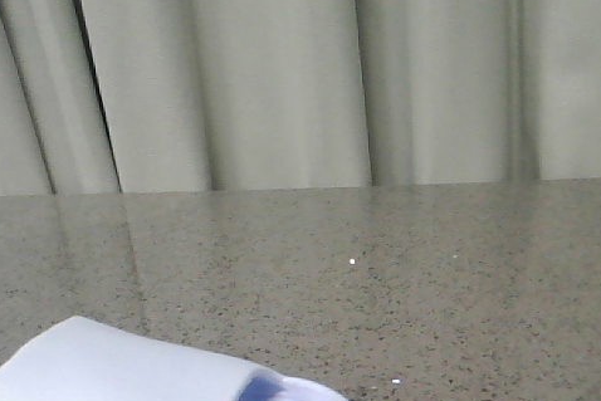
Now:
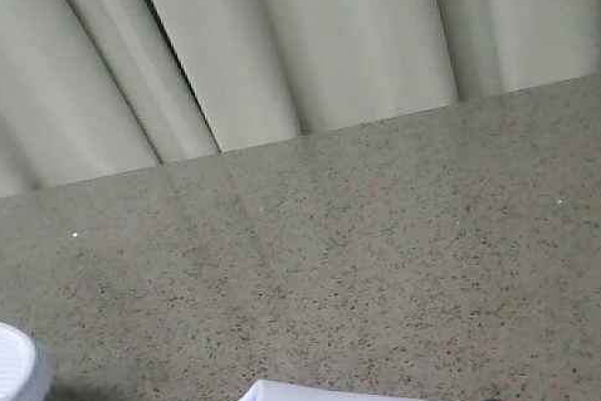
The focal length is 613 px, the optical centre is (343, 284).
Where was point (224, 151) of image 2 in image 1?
[125, 192]
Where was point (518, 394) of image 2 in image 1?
[387, 396]
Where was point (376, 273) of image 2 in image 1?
[255, 290]
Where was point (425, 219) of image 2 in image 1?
[319, 256]
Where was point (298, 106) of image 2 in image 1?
[214, 162]
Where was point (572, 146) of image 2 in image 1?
[473, 222]
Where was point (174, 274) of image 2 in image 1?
[25, 272]
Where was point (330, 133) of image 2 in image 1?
[240, 192]
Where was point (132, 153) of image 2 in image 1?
[25, 178]
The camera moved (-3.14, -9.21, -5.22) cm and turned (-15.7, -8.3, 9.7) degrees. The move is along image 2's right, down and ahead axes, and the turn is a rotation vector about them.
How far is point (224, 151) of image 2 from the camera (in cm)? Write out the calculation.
In image 1: (125, 192)
Lens distortion: small
Corrected for the turn = (125, 192) rotated by (15.7, 8.3, -9.7) degrees = (182, 50)
Parallax in y = 50 - 151 = -101 px
Pixels from centre = 50 - 284 = -234 px
Depth = (focal length × move down - pixels from centre × move ahead) / parallax = (613 × (-9.21) - (-234) × (-5.22)) / (-101) = (-5645.73 - 1221.48) / (-101) = -6867.21 / (-101) = 68.0 cm
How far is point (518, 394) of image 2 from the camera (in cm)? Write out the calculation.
In image 1: (387, 396)
Lens distortion: small
Corrected for the turn = (387, 396) rotated by (15.7, 8.3, -9.7) degrees = (481, 211)
Parallax in y = 211 - 394 = -183 px
Pixels from centre = 211 - 284 = -73 px
Depth = (focal length × move down - pixels from centre × move ahead) / parallax = (613 × (-9.21) - (-73) × (-5.22)) / (-183) = (-5645.73 - 381.06) / (-183) = -6026.79 / (-183) = 32.9 cm
